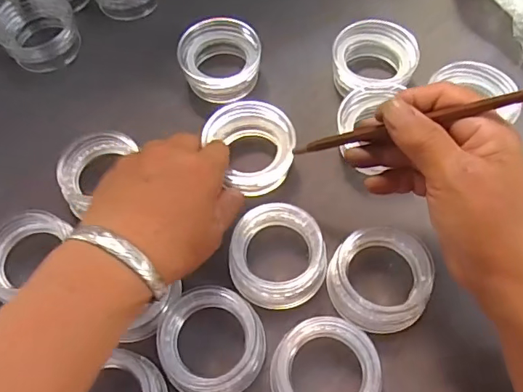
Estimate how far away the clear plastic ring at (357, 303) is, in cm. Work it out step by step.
Edge pixels: (325, 279), (434, 279)
Real span ≈ 7.3 cm
Span in pixels = 434 - 325 = 109 px
Focal length ≈ 490 px
Distance from the camera = focal length · real span / span in pixels = 490 · 7.3 / 109 = 32.8 cm
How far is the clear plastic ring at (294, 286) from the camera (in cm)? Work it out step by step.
Edge pixels: (277, 202), (277, 309)
Real span ≈ 7.3 cm
Span in pixels = 309 - 202 = 107 px
Distance from the camera = focal length · real span / span in pixels = 490 · 7.3 / 107 = 33.4 cm
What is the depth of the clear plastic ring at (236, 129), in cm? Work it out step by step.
Edge pixels: (248, 100), (248, 196)
Real span ≈ 7.3 cm
Span in pixels = 196 - 100 = 96 px
Distance from the camera = focal length · real span / span in pixels = 490 · 7.3 / 96 = 37.3 cm
